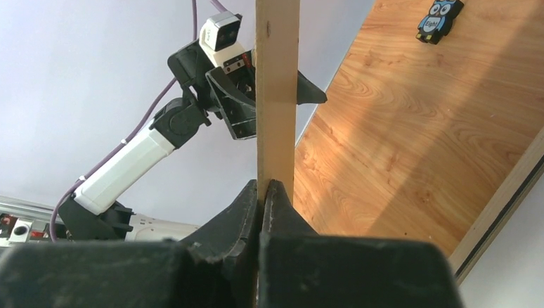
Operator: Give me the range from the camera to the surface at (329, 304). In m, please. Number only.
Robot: 0.030
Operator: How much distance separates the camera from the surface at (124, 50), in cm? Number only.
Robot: 70.9
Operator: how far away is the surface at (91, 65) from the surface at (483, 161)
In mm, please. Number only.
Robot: 798
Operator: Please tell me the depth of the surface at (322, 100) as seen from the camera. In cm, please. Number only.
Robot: 42.4
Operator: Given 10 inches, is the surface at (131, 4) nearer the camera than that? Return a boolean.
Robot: false
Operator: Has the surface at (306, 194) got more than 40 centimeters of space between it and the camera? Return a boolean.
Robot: true
